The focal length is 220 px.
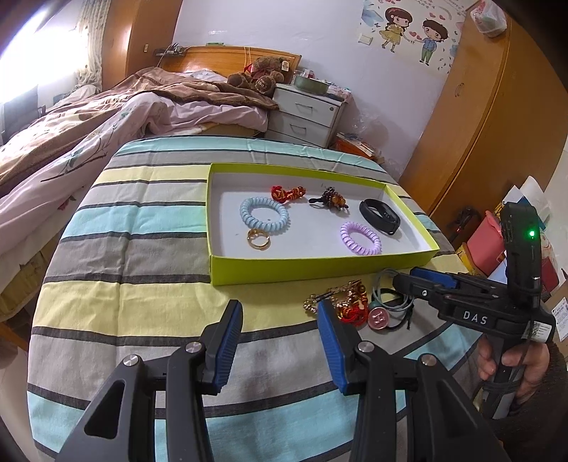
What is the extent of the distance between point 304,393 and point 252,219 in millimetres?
164

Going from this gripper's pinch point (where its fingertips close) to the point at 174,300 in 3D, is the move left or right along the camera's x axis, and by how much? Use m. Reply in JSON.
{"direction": "left", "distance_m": 0.081}

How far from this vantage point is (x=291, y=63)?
114.6cm

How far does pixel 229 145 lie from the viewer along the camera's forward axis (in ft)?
1.165

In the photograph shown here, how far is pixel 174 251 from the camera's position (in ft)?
0.583

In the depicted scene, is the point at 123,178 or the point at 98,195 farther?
the point at 123,178

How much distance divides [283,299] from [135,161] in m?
0.306

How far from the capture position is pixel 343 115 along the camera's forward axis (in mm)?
1345

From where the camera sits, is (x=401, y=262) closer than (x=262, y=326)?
No

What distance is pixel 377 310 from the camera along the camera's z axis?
0.173 m

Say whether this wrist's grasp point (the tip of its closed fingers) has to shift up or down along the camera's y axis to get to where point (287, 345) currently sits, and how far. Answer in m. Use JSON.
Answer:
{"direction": "down", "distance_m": 0.036}

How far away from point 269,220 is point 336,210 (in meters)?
0.101

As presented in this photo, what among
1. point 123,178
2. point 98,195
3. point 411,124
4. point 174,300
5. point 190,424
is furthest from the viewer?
point 411,124

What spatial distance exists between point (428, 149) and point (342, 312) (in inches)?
55.46

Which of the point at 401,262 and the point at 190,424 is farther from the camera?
the point at 401,262

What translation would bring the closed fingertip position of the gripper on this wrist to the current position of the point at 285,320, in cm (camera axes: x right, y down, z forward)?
(0.3, 2.1, 3.3)

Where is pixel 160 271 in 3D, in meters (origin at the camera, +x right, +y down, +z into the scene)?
(-0.100, 0.019, 0.160)

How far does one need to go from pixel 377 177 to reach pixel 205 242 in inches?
15.66

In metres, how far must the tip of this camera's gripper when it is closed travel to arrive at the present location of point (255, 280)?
0.049

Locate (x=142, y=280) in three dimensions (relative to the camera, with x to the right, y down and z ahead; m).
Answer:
(-0.112, 0.026, 0.149)

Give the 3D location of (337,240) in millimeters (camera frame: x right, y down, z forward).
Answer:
(63, -10, 242)

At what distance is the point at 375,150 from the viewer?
1.450 meters

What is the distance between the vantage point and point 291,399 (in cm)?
12.1

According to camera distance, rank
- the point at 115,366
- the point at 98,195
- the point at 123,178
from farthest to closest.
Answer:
the point at 123,178 > the point at 98,195 > the point at 115,366

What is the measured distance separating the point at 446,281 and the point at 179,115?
3.053ft

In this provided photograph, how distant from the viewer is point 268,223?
21.8 centimetres

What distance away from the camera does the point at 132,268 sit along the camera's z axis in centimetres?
15.2
